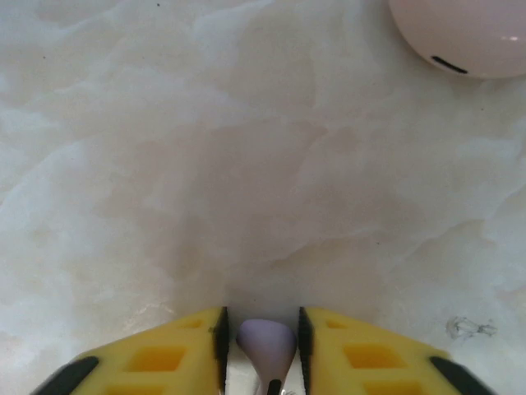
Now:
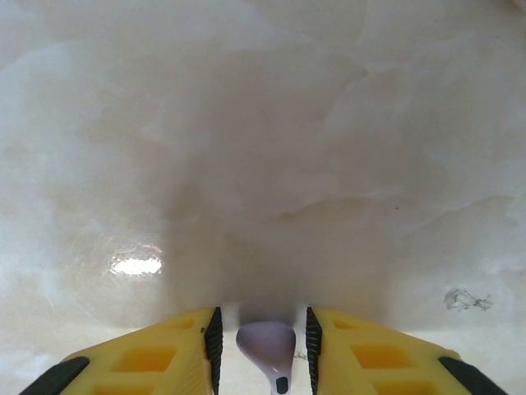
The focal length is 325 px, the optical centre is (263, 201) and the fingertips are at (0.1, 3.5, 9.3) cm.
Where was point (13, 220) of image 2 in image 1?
[37, 294]
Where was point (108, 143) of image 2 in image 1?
[117, 216]
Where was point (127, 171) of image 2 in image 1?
[134, 238]
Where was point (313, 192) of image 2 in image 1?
[299, 238]
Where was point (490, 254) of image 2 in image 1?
[478, 277]
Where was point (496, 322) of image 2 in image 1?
[504, 348]
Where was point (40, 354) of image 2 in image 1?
out of view
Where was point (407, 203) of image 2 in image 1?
[386, 238]
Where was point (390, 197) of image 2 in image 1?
[370, 233]
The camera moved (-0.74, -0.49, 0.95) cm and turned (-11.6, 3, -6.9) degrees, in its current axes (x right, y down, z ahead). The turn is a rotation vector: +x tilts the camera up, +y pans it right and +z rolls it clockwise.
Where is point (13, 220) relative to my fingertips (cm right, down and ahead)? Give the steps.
In image 1: (37, 294)
Lens distortion: small, but the parallax is too slight for a reliable depth
Depth by eye ~ 8.4 cm
Right of the camera = (x - centre x) * depth / focal length = (13 - 263) * 8.4 / 325 = -6.5 cm
Down from the camera = (y - centre y) * depth / focal length = (220 - 201) * 8.4 / 325 = 0.5 cm
Offset = (right, down, depth) - fingertips = (-6.5, 0.5, 8.4) - (0.1, 3.5, 9.3) = (-6.6, -3.0, -0.9) cm
Between the fingers? no
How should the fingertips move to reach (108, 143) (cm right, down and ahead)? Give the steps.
In image 1: (117, 216)
Lens distortion: small, but the parallax is too slight for a reliable depth
Depth by eye ~ 7.7 cm
Right of the camera = (x - centre x) * depth / focal length = (108 - 263) * 7.7 / 325 = -3.7 cm
Down from the camera = (y - centre y) * depth / focal length = (143 - 201) * 7.7 / 325 = -1.4 cm
Offset = (right, down, depth) - fingertips = (-3.7, -1.4, 7.7) - (0.1, 3.5, 9.3) = (-3.8, -4.9, -1.6) cm
Between the fingers? no
